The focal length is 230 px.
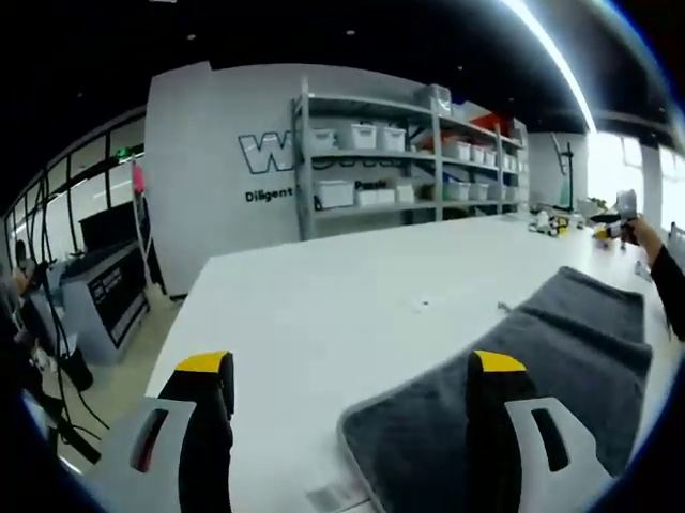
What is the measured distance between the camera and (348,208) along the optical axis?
7.127 feet

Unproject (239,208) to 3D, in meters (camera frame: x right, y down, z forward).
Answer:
(-1.142, -0.497, 2.204)

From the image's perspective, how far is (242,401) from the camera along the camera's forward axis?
202 millimetres

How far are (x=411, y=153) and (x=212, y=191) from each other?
2.110 m

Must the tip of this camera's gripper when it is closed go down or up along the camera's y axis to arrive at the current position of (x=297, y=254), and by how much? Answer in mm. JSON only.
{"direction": "up", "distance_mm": 52}

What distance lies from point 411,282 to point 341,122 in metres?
2.499

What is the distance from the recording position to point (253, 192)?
7.309ft

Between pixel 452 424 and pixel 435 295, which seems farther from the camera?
pixel 435 295

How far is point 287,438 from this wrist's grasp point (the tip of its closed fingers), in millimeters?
144

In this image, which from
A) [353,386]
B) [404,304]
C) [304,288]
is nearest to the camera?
[353,386]

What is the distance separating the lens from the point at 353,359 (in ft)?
0.903

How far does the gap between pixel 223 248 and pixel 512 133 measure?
18.158 feet

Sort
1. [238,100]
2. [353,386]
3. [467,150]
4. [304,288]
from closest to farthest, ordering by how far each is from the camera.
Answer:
[353,386], [304,288], [238,100], [467,150]

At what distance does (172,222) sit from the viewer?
184.7 centimetres

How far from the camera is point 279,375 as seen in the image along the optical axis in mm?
248

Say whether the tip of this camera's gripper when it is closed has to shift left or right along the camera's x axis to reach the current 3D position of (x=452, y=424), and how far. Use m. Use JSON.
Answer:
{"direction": "right", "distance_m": 0.103}

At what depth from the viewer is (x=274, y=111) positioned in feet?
6.762

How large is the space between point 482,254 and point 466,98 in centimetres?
412.1

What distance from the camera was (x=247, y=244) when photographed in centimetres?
233.0

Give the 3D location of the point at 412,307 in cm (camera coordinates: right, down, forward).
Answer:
(11.8, 9.2, 38.6)

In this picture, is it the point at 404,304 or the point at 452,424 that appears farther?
the point at 404,304

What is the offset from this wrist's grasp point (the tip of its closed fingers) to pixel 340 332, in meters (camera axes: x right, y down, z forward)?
(-0.006, 0.068, 0.209)

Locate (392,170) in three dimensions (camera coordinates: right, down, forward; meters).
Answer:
(0.609, -1.125, 2.819)

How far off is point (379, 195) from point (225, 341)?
235.6cm

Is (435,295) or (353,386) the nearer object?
(353,386)

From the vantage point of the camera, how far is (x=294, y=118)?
2.167 meters

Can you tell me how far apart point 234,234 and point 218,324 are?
84.75 inches
